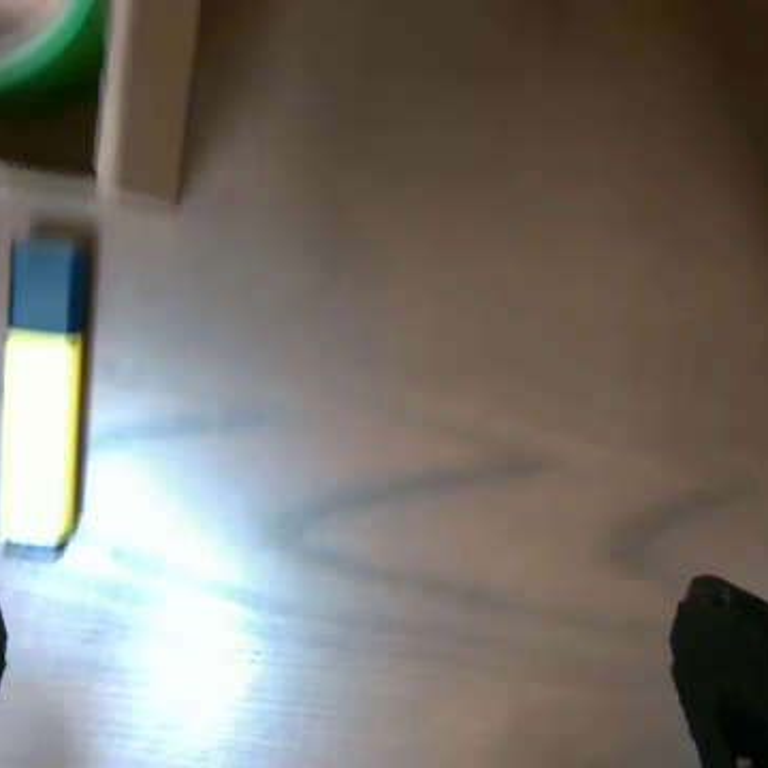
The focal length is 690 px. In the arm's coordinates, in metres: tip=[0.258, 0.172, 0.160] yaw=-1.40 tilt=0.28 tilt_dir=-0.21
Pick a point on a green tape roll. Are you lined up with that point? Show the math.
Green tape roll: at (30, 62)
Going straight down, the gripper lands at: (286, 398)
Offset right in the image ≈ -0.073 m
Offset up in the image ≈ 0.106 m
Image right, in the arm's axes = (cos(yaw), sin(yaw)) = (cos(-1.40), sin(-1.40)) = (0.170, -0.985)
Image up, in the arm's axes = (-sin(yaw), cos(yaw)) = (0.985, 0.170)
Move = offset right * image right + offset up * image up = -0.073 * (0.170, -0.985) + 0.106 * (0.985, 0.170) = (0.092, 0.090) m
Target = tip + move = (0.258, 0.172) + (0.092, 0.090) = (0.350, 0.262) m
Distance to move = sqrt(0.092^2 + 0.090^2) = 0.129 m
Lined up (within 0.02 m)? 0.129 >= 0.02, so no
